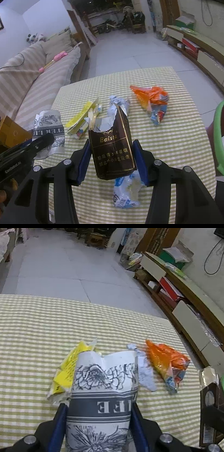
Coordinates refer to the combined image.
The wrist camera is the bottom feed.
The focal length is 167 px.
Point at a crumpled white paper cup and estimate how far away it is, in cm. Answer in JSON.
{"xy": [100, 412], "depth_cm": 9.5}
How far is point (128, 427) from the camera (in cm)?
9.8
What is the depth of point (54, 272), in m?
1.436
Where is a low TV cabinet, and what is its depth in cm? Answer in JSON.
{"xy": [189, 303], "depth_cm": 131.5}
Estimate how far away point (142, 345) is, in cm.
38.0
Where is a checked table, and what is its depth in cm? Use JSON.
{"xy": [5, 371], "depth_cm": 23.4}
